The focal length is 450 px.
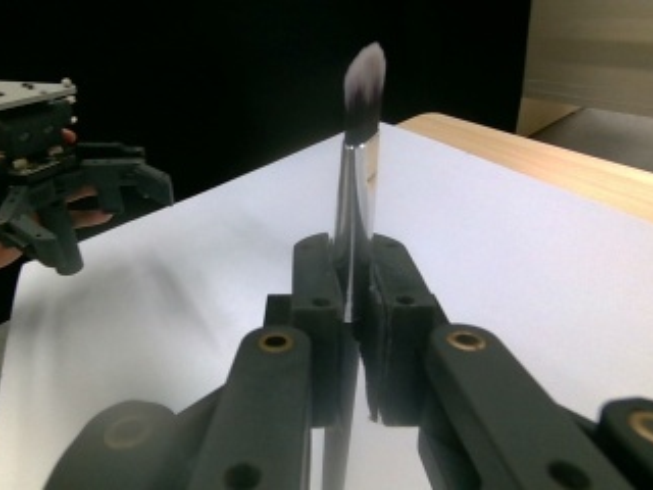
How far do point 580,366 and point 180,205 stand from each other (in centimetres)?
45.9

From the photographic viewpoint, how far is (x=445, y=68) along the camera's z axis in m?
1.169

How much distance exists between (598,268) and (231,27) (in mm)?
846

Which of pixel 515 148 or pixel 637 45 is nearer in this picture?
pixel 515 148

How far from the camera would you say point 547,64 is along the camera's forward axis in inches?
61.77

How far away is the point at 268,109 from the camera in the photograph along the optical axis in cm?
101.7

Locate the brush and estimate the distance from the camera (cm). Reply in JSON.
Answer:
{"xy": [356, 174], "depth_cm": 8.9}

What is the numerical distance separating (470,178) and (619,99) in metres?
1.301

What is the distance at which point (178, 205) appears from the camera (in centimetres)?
55.6

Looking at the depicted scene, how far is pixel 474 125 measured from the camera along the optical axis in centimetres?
60.9

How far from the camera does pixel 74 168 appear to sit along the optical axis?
1.114ft

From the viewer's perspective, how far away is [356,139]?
8.8cm

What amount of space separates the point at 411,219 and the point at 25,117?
0.324m

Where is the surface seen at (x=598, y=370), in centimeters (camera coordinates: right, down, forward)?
(15.5, 7.1, 25.8)

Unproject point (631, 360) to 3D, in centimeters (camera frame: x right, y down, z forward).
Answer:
(17.3, 6.6, 25.9)

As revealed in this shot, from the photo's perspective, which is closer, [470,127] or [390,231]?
[390,231]

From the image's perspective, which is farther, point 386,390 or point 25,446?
point 25,446

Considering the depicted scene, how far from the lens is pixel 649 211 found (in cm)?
38.9
